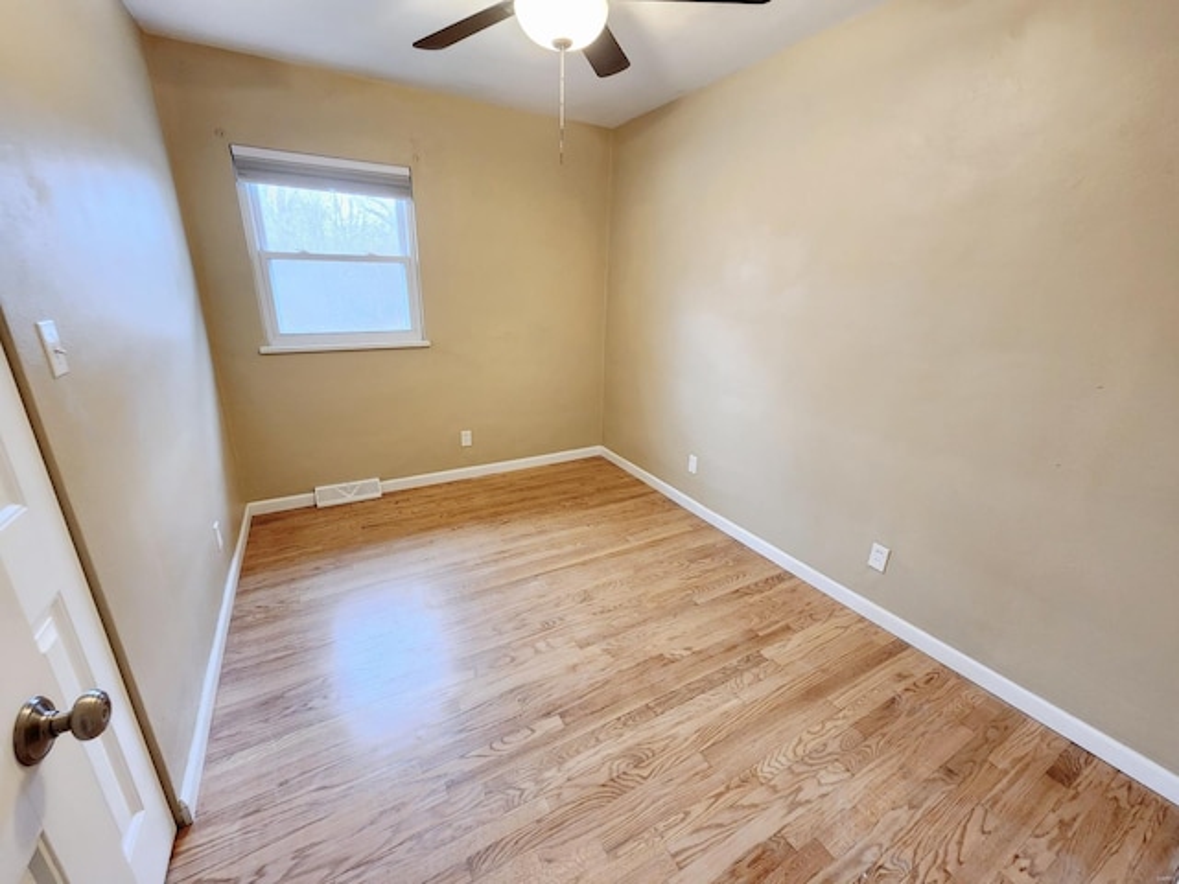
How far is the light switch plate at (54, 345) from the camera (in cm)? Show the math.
Endpoints: (43, 319), (63, 376)
Physical size ≈ 12.3 cm
Size in pixels = √((63 − 43)² + (376 − 319)²) = 60 px
Focal length ≈ 490 px
Distance = focal length × physical size ÷ size in pixels = 490 × 12.3 ÷ 60 = 100.5 cm
